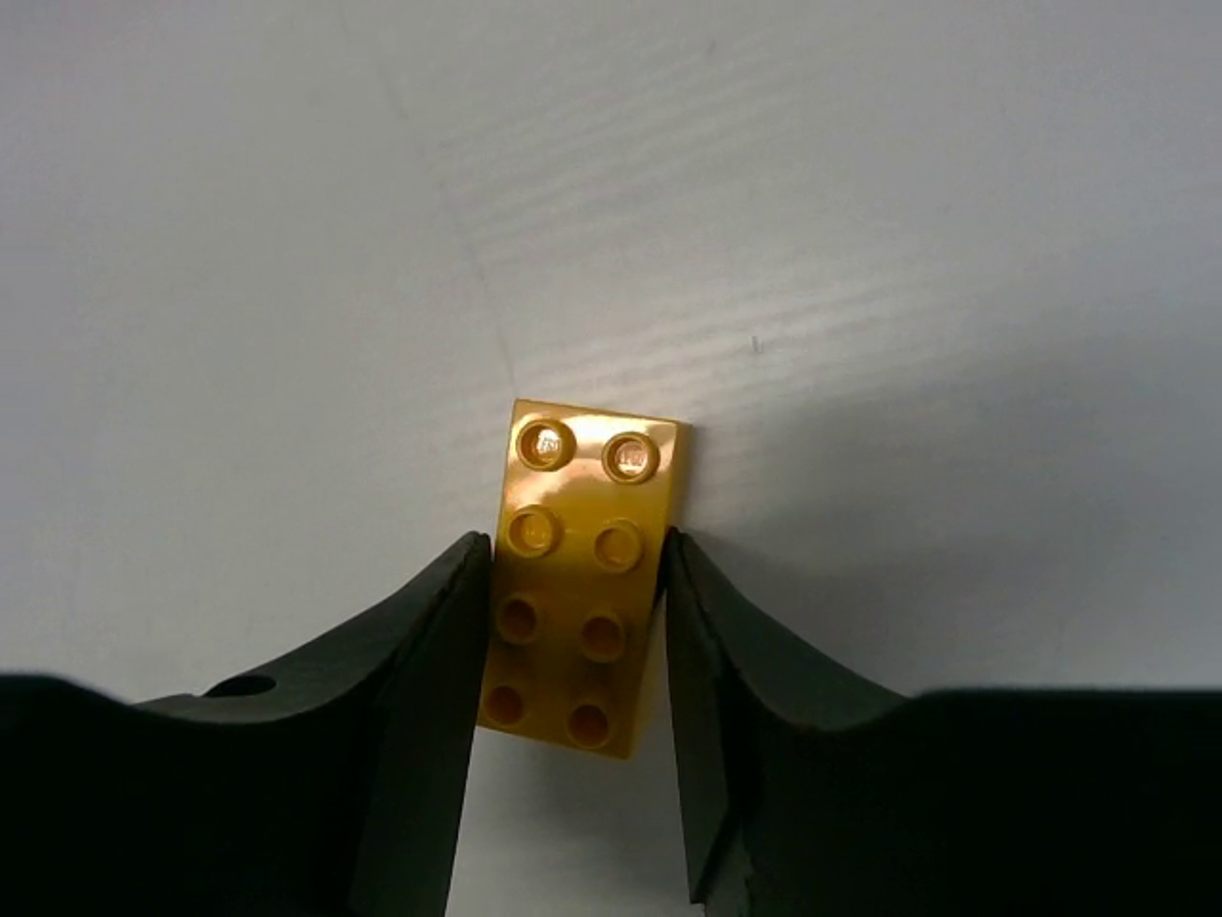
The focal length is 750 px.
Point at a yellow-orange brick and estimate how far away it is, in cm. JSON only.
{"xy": [585, 514], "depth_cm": 13.9}
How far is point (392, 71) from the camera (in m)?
0.164
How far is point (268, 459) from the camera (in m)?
0.173
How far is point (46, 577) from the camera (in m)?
0.188
